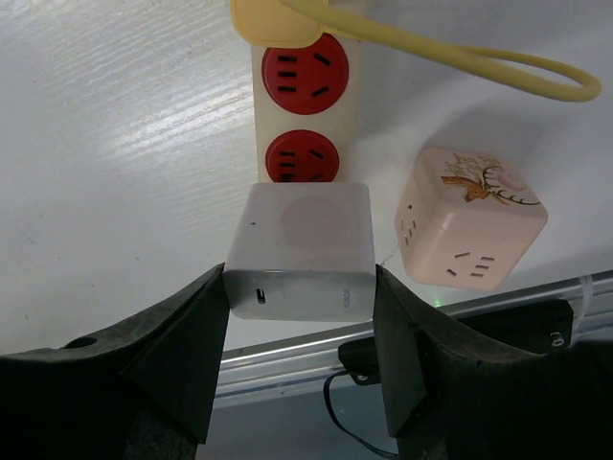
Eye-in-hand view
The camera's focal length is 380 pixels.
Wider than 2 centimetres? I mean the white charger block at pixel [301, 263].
yes
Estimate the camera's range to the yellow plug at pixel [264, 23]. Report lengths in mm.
106 millimetres
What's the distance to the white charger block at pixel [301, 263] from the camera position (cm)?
13.1 centimetres
